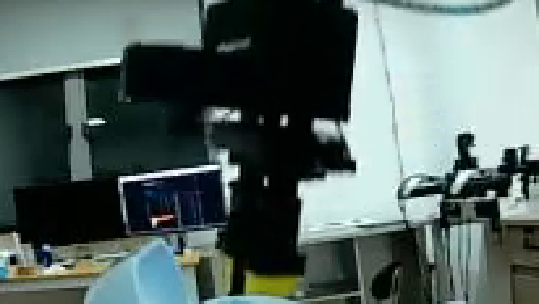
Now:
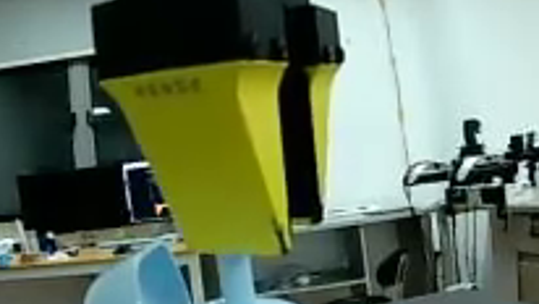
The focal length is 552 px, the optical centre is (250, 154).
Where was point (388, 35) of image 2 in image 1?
[383, 49]
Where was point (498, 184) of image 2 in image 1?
[492, 198]
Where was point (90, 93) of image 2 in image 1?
[85, 104]
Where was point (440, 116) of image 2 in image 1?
[435, 130]
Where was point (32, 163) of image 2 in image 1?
[29, 175]
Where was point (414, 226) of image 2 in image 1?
[408, 239]
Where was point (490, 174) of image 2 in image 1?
[484, 187]
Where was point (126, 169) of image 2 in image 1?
[122, 181]
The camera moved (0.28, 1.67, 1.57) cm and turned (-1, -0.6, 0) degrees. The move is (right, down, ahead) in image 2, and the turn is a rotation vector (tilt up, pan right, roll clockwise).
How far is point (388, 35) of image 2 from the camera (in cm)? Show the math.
Match in image 1: (383, 49)
Lens distortion: small
With the camera's turn undone = (383, 49) rotated by (1, 0.6, 0) degrees = (390, 39)
Disparity in y = 39 - 35 = 4 px, too small to triangulate
Estimated depth ≈ 321.4 cm
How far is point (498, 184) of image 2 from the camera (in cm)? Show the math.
Match in image 1: (492, 198)
Lens distortion: too large to triangulate
Estimated depth ≈ 207.6 cm
